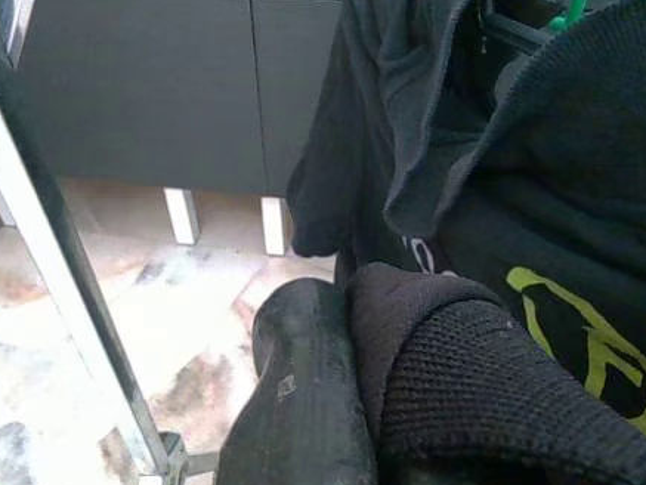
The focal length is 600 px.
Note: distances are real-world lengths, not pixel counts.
- What distance separates point 634,33 from point 580,30? Tell me briefly.
- approx 0.011 meters
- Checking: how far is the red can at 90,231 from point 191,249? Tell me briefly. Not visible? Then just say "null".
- null
- Would you say point 507,204 lies more than 0.1 meters from where the camera is? Reply YES or NO.
- YES
- So how far away from us is the black garment at 546,222 in this picture? Tell me briefly. Not visible? Then just say "null".
- 0.182 meters from the camera.
